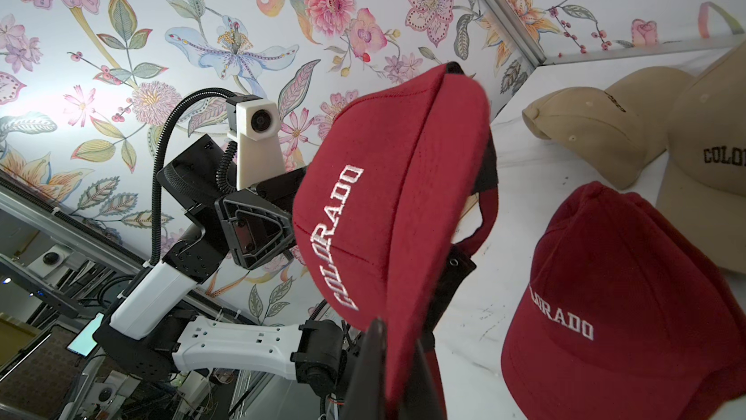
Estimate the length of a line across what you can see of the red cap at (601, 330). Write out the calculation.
Actual span ≈ 20.5 cm
Endpoints: (521, 409), (683, 252)
Span in pixels = √((683 − 521)² + (409 − 252)²) = 226 px
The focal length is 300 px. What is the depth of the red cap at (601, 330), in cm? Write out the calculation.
Distance = focal length × actual span ÷ span in pixels = 300 × 20.5 ÷ 226 = 27.2 cm
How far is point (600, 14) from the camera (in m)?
0.587
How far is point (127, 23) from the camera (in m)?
0.620
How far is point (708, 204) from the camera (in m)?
0.314
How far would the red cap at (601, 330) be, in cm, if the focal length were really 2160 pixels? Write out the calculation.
Distance = focal length × actual span ÷ span in pixels = 2160 × 20.5 ÷ 226 = 195.9 cm
